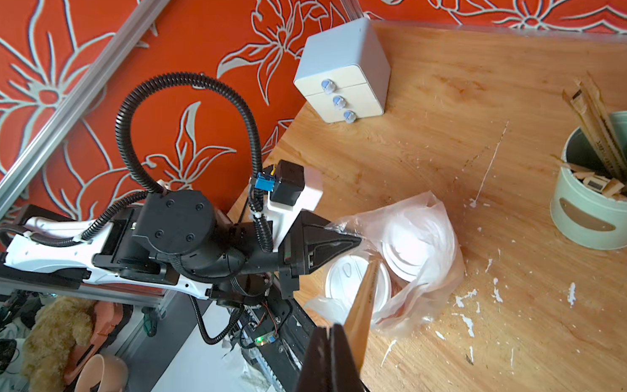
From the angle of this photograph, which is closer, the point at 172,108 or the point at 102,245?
the point at 102,245

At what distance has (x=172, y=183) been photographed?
2.542 feet

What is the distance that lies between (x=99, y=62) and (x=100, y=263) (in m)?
0.439

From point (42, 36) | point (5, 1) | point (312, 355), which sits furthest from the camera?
point (42, 36)

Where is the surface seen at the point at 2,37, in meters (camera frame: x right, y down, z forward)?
(-0.522, -0.249, 0.492)

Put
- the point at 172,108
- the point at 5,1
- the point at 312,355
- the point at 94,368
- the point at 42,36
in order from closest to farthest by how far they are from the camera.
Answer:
1. the point at 312,355
2. the point at 5,1
3. the point at 42,36
4. the point at 172,108
5. the point at 94,368

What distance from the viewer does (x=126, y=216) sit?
0.348m

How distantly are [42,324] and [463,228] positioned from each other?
1034 mm

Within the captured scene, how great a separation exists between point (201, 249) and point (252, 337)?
0.448 metres

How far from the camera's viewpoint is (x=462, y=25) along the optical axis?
0.668 metres

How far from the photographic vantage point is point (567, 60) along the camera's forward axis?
492 millimetres

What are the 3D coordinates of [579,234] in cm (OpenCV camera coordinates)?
(36.4, 4.9, 37.0)

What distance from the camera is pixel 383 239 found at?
358 mm

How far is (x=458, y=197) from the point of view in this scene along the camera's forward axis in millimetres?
511

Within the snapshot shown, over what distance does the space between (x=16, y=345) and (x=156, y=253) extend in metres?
1.259

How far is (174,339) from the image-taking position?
77.1 centimetres

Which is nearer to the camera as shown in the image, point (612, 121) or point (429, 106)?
point (612, 121)

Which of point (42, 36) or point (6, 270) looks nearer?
point (6, 270)

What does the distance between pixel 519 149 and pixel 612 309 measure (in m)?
0.252

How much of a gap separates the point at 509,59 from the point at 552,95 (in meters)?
0.123

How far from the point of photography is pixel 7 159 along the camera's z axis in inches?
22.14

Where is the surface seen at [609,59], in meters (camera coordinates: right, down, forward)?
(0.519, -0.222, 0.454)

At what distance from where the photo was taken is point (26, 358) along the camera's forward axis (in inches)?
30.58
